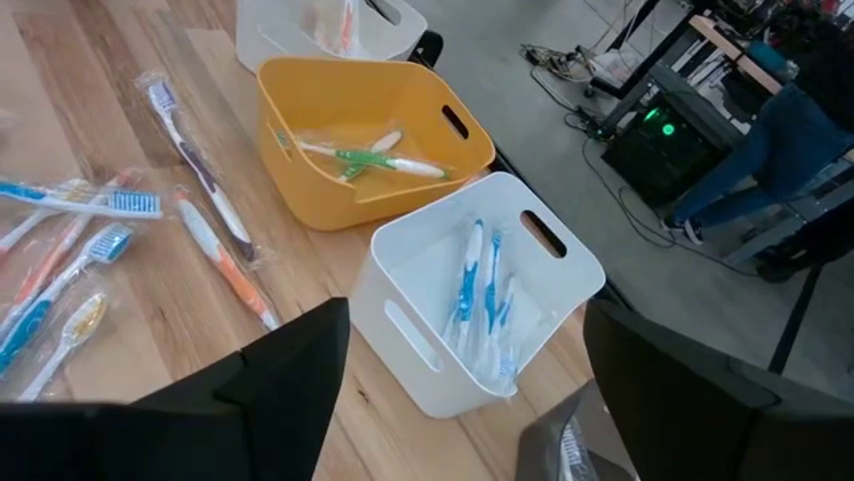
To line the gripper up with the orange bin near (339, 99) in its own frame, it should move 3.9 in to the left and 1.5 in up.
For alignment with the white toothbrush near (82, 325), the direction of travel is left.
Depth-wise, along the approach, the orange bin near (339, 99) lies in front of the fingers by 14.0 in.
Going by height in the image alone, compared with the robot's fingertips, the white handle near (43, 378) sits lower.
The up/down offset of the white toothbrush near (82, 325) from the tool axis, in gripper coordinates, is 3.0 in down.
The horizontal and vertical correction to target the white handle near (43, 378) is 8.4 in to the left and 3.6 in down.
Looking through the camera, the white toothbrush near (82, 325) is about 9.7 in away.
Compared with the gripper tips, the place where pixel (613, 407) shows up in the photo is lower.
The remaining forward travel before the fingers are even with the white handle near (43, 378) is 3.6 in.
